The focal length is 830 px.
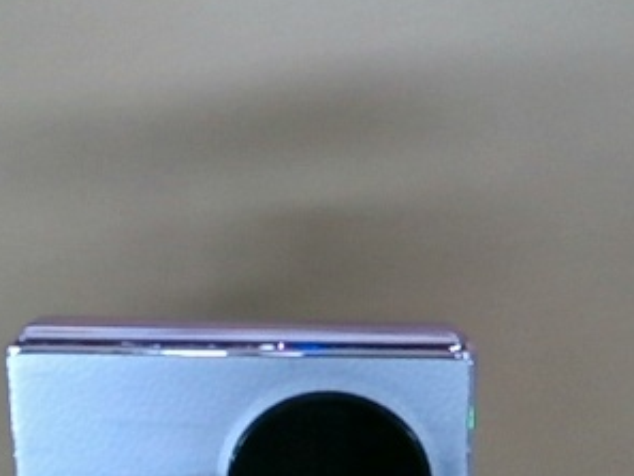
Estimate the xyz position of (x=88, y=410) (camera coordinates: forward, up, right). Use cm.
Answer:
(12.8, -2.7, -3.5)

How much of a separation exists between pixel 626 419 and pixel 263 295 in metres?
0.161

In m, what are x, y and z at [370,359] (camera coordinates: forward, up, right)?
(0.123, -0.018, 0.008)

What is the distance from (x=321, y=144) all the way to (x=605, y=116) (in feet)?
0.356

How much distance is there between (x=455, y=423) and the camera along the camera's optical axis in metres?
0.126

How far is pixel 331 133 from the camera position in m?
0.318

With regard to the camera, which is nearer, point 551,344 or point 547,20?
point 547,20

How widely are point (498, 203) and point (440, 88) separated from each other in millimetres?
51

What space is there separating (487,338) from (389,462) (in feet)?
0.734

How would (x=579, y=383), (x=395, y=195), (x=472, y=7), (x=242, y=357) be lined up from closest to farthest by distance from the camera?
1. (x=242, y=357)
2. (x=472, y=7)
3. (x=395, y=195)
4. (x=579, y=383)

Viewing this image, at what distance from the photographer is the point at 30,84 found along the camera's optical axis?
313 mm

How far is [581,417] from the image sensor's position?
35.1cm

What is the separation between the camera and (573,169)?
0.321 meters

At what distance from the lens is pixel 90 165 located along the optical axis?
0.322 m

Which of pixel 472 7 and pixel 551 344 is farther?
pixel 551 344

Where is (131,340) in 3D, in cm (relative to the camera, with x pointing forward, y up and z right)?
(12.7, -1.6, -2.9)

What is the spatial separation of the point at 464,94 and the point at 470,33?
0.076 feet

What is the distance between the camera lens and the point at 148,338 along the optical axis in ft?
0.418

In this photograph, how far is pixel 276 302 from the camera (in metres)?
0.338

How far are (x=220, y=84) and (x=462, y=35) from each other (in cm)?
9.2

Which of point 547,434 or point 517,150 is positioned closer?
point 517,150

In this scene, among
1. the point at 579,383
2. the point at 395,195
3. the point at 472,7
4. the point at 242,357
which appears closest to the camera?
the point at 242,357

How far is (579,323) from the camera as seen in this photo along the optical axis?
0.339 metres
